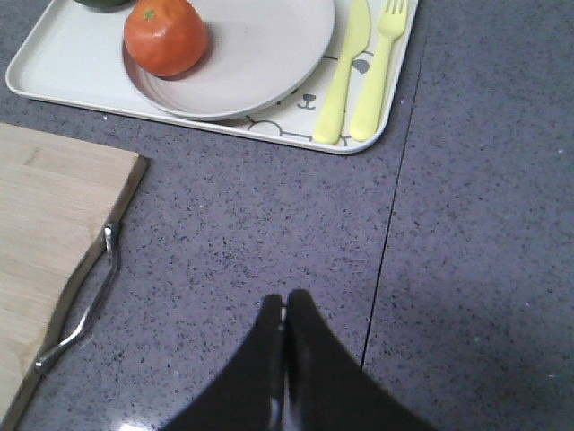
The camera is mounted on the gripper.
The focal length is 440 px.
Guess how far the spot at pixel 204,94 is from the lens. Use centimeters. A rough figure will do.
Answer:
about 41 cm
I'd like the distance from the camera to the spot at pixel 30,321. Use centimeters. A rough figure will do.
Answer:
about 33 cm
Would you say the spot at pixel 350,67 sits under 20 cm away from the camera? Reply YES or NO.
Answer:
NO
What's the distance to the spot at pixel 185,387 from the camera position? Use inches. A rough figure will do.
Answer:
about 12 in
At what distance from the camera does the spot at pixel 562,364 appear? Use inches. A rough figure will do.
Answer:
about 11 in
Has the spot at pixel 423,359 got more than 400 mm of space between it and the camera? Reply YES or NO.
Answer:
NO
